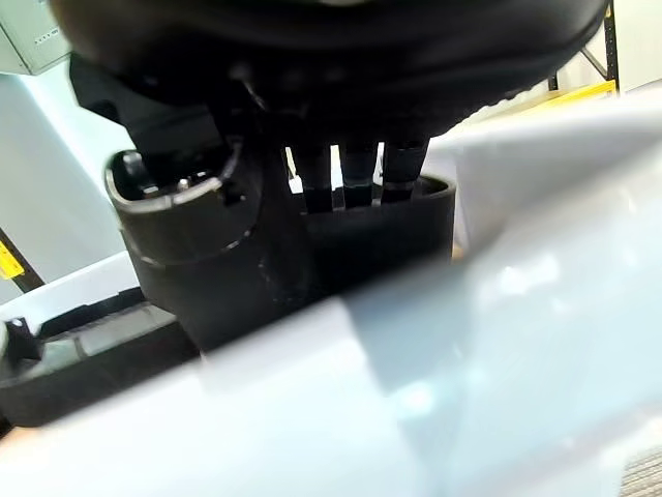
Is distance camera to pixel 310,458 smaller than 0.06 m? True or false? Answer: false
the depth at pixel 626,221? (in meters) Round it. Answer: 0.11 m
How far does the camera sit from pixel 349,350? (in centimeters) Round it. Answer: 9 cm
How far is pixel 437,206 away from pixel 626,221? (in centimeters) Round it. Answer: 8 cm
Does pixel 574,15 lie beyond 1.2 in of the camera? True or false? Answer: true
